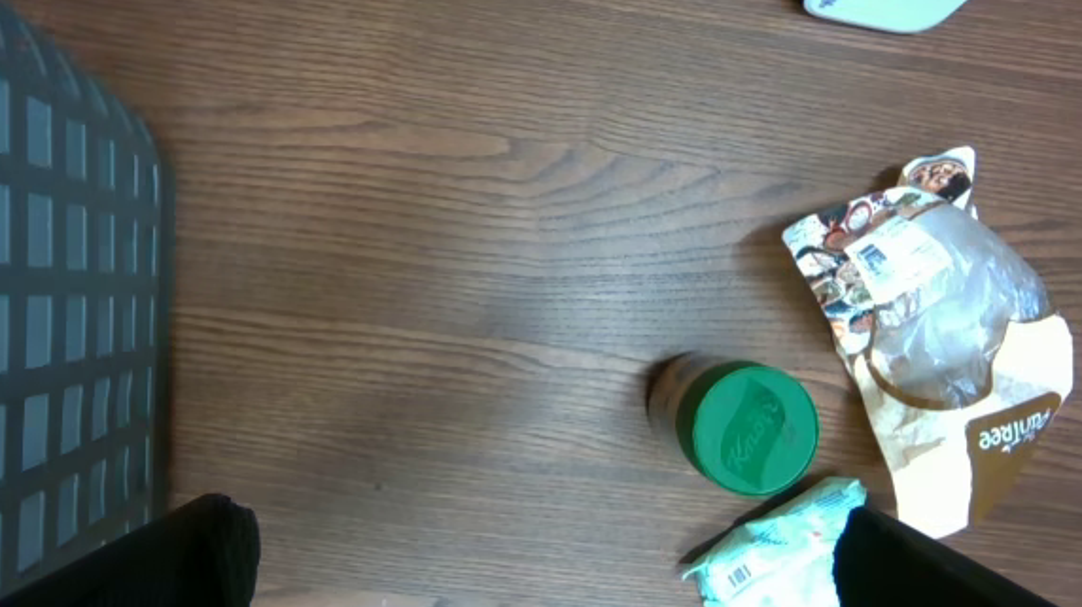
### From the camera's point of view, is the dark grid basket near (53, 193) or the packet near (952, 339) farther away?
the packet

